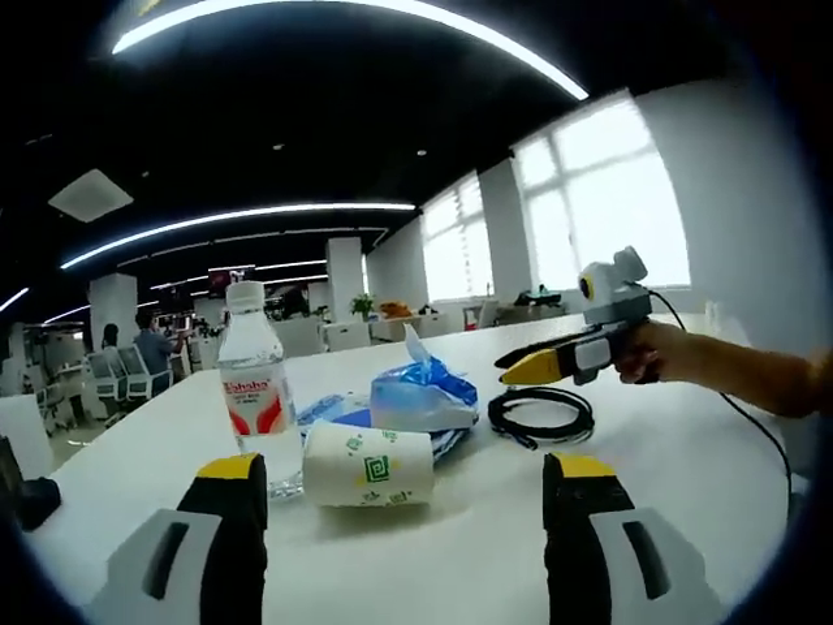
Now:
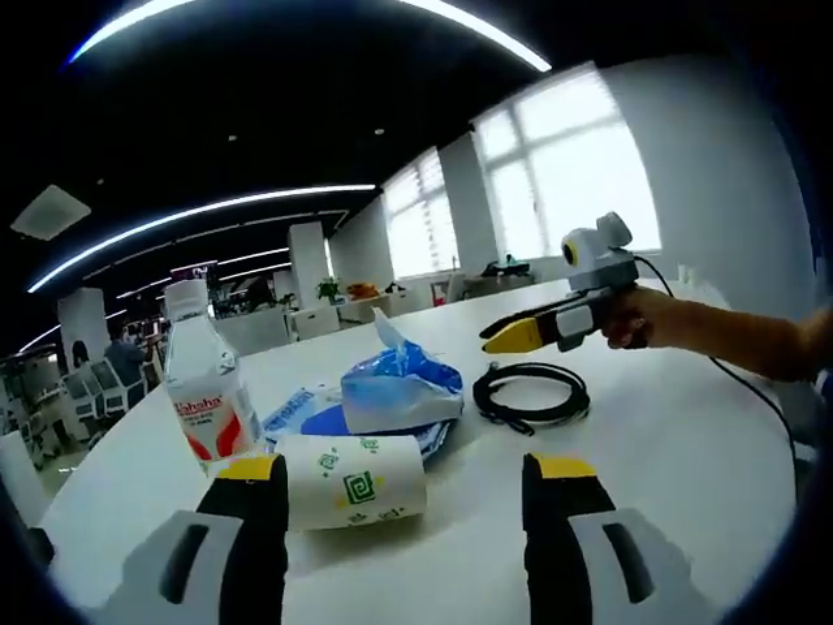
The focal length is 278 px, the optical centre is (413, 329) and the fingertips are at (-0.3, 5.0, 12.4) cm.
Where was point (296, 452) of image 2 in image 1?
[325, 435]
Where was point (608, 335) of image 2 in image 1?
[621, 369]
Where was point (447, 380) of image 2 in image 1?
[464, 393]
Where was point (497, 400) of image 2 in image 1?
[509, 417]
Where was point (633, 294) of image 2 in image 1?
[646, 329]
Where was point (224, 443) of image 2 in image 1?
[263, 422]
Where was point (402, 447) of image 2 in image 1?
[418, 441]
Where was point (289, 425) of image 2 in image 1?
[316, 421]
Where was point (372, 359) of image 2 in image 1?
[400, 369]
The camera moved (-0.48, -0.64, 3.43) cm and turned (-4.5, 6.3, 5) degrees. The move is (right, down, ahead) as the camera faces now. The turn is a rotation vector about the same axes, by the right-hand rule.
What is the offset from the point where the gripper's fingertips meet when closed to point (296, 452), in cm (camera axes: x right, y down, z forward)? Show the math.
In image 1: (325, 435)
Lens distortion: too large to triangulate
Estimated depth ≈ 13.5 cm
Right of the camera ≈ -6.6 cm
Down from the camera ≈ 6.9 cm
Offset = (right, down, depth) - fingertips = (-6.6, 6.9, 13.5) - (-0.3, 5.0, 12.4) = (-6.3, 1.9, 1.1) cm
Between the fingers? no
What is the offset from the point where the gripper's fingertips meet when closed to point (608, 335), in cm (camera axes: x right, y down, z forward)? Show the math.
In image 1: (621, 369)
Lens distortion: too large to triangulate
Estimated depth ≈ 23.1 cm
Right of the camera ≈ 19.9 cm
Down from the camera ≈ 0.6 cm
Offset = (right, down, depth) - fingertips = (19.9, 0.6, 23.1) - (-0.3, 5.0, 12.4) = (20.2, -4.4, 10.7) cm
Between the fingers? no
